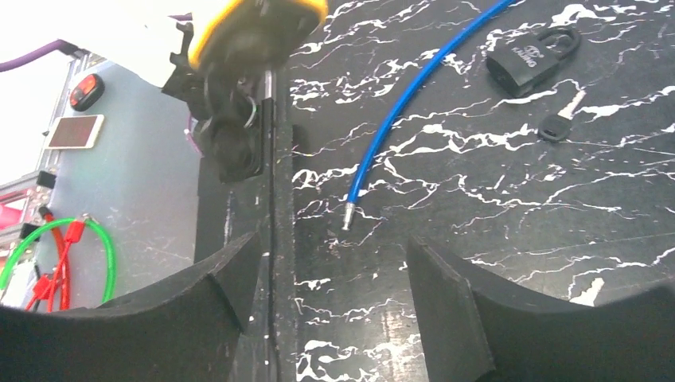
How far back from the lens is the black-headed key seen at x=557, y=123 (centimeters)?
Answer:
34.1
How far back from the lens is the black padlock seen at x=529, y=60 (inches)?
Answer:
13.9
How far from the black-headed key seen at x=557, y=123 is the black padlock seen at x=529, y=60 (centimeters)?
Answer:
7.2
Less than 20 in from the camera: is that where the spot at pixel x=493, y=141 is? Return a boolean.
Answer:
true
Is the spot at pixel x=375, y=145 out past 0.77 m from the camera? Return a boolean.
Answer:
false
